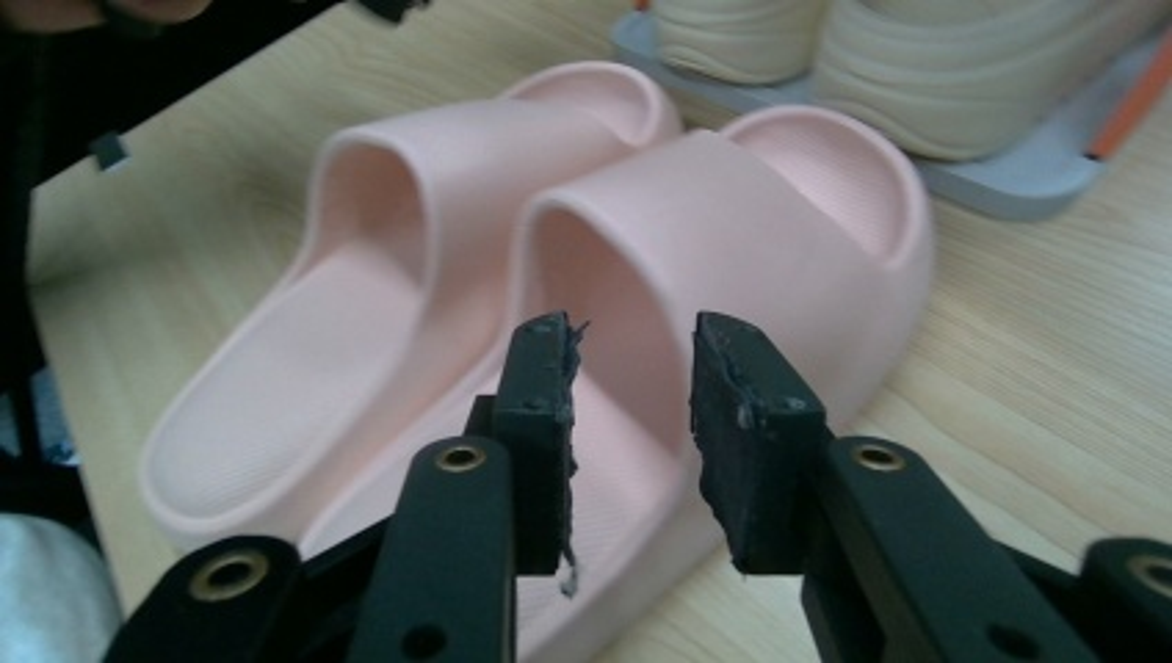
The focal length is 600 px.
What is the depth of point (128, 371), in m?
0.283
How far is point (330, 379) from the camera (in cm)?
21.7
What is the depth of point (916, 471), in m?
0.068
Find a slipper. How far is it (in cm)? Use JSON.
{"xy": [371, 324], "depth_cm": 22.9}
